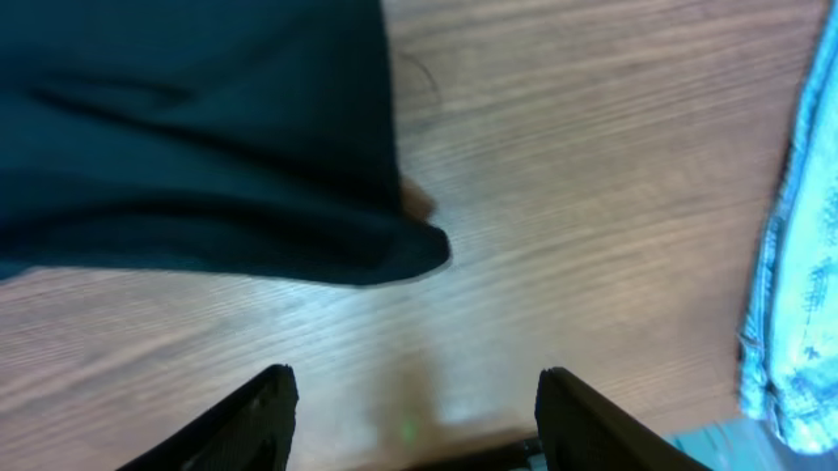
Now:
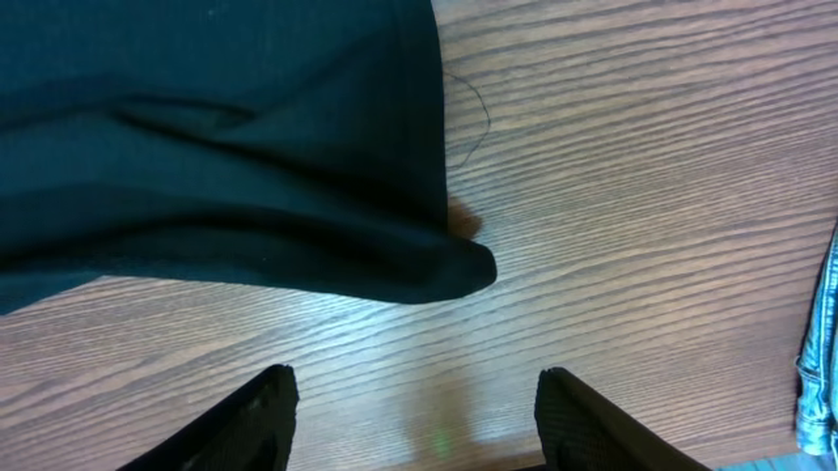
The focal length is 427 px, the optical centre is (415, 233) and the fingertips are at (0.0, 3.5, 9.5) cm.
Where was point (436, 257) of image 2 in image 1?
[390, 239]
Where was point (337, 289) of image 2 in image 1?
[288, 276]
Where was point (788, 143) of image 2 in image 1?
[728, 123]
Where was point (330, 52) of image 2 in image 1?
[271, 28]
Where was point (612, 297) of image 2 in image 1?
[567, 277]
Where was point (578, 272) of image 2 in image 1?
[533, 253]
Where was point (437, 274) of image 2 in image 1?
[391, 257]
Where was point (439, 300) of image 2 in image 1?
[395, 284]
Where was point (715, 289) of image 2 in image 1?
[664, 267]
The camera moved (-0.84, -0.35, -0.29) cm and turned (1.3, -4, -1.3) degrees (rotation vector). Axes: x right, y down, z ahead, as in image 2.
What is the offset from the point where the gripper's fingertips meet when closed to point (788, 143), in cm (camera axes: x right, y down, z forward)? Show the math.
Same point in image 1: (728, 123)
Lens distortion: small
With the camera's turn undone = (728, 123) rotated by (-1.3, 4, 1.3) degrees = (777, 135)
Disparity in x = 777 − 788 = -11 px
Pixels from centre = 777 − 415 = 362 px
Depth = (focal length × move right − pixels from centre × move ahead) ÷ disparity = (427 × (-0.84) − 362 × (-0.29)) ÷ (-11) = (-358.68 − (-104.98)) ÷ (-11) = -253.7 ÷ (-11) = 23.1 cm
Right of the camera ≈ 20.5 cm
Down from the camera ≈ -5.0 cm
From the fingertips = (right, down, depth) − fingertips = (20.5, -5.0, 23.1) − (0.0, 3.5, 9.5) = (20.5, -8.5, 13.6) cm
Would closing now pinch that exact spot? no
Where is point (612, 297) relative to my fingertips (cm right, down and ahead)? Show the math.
Same point in image 1: (567, 277)
Lens distortion: small
With the camera's turn undone = (567, 277) rotated by (-1.3, 4, 1.3) degrees = (601, 292)
Disparity in x = 601 − 612 = -11 px
Pixels from centre = 601 − 415 = 186 px
Depth = (focal length × move right − pixels from centre × move ahead) ÷ disparity = (427 × (-0.84) − 186 × (-0.29)) ÷ (-11) = (-358.68 − (-53.94)) ÷ (-11) = -304.74 ÷ (-11) = 27.7 cm
Right of the camera = (x − centre x) × depth ÷ focal length = (612 − 415) × 27.7 ÷ 427 = 12.8 cm
Down from the camera = (y − centre y) × depth ÷ focal length = (297 − 233) × 27.7 ÷ 427 = 4.2 cm
From the fingertips = (right, down, depth) − fingertips = (12.8, 4.2, 27.7) − (0.0, 3.5, 9.5) = (12.8, 0.7, 18.2) cm
Would closing now pinch that exact spot? no
